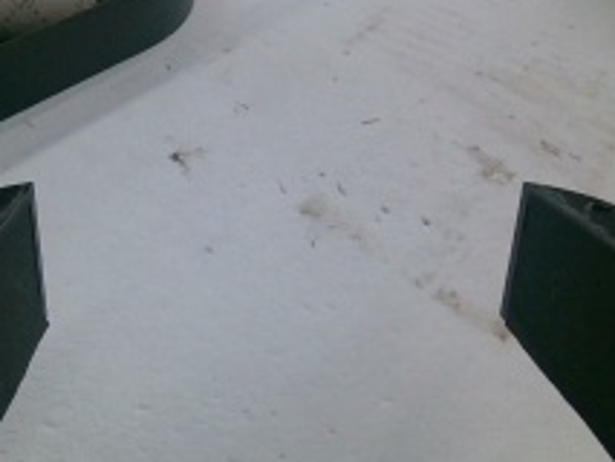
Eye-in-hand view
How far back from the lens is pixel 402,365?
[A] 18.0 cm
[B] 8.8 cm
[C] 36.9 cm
[A] 18.0 cm
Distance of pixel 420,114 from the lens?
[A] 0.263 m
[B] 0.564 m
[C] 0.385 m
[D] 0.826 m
[A] 0.263 m
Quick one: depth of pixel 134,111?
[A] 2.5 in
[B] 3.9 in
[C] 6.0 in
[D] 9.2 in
[D] 9.2 in
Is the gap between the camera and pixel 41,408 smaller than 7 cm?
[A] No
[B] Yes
[A] No
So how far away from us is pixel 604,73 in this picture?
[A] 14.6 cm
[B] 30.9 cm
[B] 30.9 cm
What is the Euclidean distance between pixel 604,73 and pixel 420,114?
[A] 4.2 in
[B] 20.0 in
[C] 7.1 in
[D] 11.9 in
[A] 4.2 in
